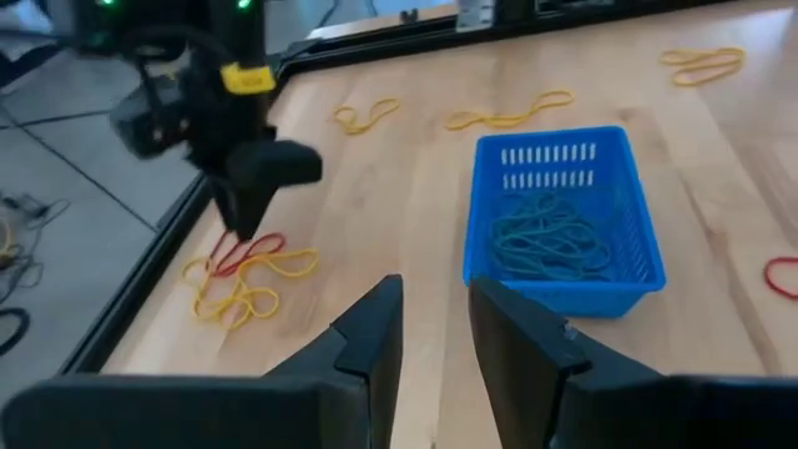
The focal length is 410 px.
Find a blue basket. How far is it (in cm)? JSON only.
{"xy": [571, 162], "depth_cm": 33.5}
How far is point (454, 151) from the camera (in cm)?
43.3
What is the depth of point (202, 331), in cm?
34.8
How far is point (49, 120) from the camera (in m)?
3.471
